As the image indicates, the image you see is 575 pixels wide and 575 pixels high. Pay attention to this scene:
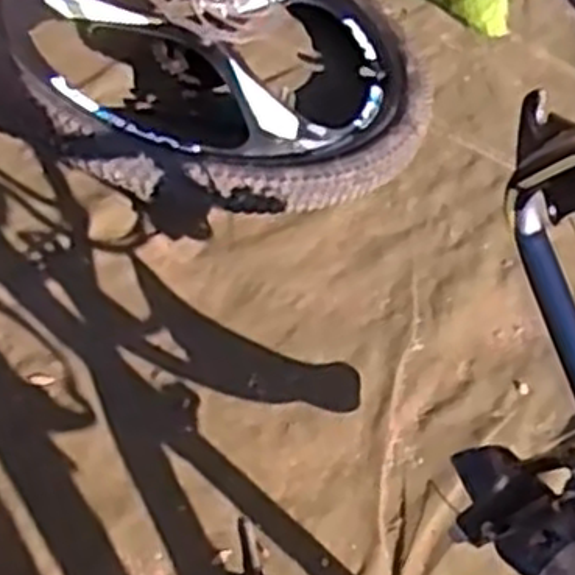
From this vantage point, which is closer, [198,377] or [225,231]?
[198,377]

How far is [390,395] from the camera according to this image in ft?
3.11

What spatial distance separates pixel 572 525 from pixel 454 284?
1.960 ft

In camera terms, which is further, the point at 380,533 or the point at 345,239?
the point at 345,239

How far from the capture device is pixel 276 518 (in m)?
0.87

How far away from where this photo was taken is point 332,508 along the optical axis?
877mm

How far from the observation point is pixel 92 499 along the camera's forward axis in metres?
0.89

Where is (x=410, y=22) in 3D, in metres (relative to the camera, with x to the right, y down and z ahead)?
(0.156, -0.332, 1.244)

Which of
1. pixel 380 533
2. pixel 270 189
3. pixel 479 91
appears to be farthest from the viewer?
pixel 479 91

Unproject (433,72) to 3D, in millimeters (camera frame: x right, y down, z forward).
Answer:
(179, -261, 1201)

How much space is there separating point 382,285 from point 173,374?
0.778 feet

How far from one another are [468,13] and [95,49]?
1.513 ft

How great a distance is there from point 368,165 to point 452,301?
0.542ft

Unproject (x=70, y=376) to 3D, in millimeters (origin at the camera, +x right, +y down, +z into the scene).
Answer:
(-206, 85, 945)

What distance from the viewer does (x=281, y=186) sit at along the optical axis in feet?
3.15

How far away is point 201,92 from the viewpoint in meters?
1.16

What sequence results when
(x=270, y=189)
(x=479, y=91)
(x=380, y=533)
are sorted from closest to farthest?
1. (x=380, y=533)
2. (x=270, y=189)
3. (x=479, y=91)

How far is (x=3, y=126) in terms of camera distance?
1.14 meters

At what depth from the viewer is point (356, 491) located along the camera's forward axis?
888mm

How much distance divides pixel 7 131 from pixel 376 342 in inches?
19.21

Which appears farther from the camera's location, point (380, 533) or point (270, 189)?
point (270, 189)

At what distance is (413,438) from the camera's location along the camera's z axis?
0.92m

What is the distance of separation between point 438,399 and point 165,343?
27.5 centimetres
